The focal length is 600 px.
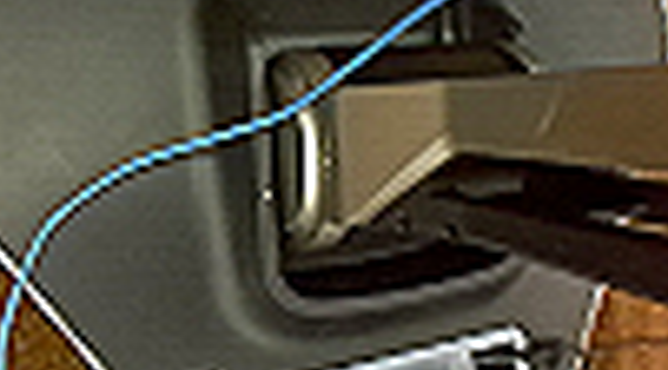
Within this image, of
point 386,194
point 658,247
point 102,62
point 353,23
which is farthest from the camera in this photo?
point 353,23

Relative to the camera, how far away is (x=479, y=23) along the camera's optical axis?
1.582 ft

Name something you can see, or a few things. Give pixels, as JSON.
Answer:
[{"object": "blue cable", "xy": [175, 148]}]

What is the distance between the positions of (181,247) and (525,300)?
0.920 ft

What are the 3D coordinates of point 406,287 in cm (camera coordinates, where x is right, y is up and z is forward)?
(5.1, -7.2, 43.3)

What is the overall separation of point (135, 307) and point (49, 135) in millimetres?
124

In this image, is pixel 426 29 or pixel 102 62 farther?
pixel 426 29

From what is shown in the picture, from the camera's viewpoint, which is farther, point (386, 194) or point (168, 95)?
point (168, 95)

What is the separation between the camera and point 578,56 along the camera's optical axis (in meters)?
0.526

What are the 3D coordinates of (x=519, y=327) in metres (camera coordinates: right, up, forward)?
(0.149, -0.114, 0.499)

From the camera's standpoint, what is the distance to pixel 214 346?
41.0 centimetres

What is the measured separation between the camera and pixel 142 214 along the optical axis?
39.0 cm

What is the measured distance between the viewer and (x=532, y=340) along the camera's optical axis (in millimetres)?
505

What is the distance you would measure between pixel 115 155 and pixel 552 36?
1.213 feet

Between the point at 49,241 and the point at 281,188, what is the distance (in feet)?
0.494

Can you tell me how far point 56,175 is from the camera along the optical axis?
368mm

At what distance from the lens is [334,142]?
320 millimetres

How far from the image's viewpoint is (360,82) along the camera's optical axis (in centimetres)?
36.2
